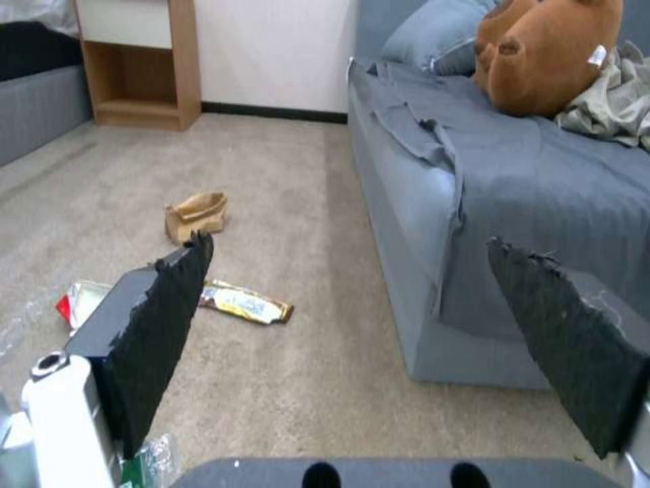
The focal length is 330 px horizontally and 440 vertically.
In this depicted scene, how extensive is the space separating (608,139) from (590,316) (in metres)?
0.79

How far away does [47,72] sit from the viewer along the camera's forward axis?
1334mm

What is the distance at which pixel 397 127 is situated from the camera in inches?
24.56

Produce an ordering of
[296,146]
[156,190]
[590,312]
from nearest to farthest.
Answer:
[590,312] < [156,190] < [296,146]

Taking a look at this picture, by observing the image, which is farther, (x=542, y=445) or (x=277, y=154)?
(x=277, y=154)

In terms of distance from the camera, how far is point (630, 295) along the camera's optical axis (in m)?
0.45

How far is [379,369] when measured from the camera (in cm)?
60.9

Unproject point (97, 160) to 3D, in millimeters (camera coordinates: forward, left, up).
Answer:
(1218, 846, 235)

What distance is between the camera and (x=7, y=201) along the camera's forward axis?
0.95m

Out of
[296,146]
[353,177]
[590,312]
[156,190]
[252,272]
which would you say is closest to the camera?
[590,312]

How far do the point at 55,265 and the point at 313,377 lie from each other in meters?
0.64

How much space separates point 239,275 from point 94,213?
0.50 m

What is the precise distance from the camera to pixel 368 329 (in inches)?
26.98

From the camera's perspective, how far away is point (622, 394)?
7.3cm

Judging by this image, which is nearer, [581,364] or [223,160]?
[581,364]

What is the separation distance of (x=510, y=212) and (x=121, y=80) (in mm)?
1892

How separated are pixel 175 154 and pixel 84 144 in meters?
0.37

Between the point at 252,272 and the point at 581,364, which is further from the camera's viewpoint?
the point at 252,272

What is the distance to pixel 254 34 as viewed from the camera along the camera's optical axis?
1.70 metres

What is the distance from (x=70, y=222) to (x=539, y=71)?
1.20 meters

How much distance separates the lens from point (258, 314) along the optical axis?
676mm

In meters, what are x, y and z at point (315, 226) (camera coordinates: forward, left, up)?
(0.994, 0.030, 0.043)

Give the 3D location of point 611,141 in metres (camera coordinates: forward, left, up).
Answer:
(0.651, -0.571, 0.155)
